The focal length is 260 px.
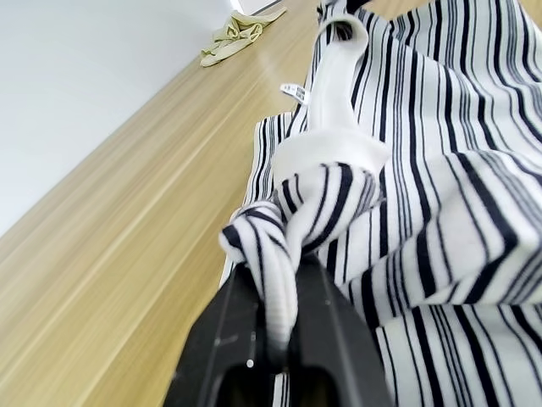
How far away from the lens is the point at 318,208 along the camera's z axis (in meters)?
0.074

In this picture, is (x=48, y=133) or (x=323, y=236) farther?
(x=48, y=133)

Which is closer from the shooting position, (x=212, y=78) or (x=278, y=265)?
(x=278, y=265)

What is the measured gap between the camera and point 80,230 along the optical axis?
1.274ft

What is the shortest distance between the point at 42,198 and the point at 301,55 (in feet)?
2.044

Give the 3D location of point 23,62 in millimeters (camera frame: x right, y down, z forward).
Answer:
(-501, -318, 497)

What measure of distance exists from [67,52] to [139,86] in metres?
0.156

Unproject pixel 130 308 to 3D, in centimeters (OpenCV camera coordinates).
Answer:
(-12.6, 7.5, 22.5)

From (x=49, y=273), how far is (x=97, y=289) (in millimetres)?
143

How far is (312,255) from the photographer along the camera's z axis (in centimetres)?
7.2

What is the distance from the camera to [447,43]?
194 millimetres

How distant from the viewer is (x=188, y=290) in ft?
0.680

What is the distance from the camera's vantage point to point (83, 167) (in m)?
0.617

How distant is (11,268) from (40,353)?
291mm

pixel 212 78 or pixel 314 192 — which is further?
pixel 212 78

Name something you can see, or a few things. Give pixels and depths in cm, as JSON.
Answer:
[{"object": "small crumpled beige cloth", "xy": [246, 25], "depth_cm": 65.9}]

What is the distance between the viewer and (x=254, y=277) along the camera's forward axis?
66 mm

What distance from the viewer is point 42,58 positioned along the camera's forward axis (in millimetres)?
519
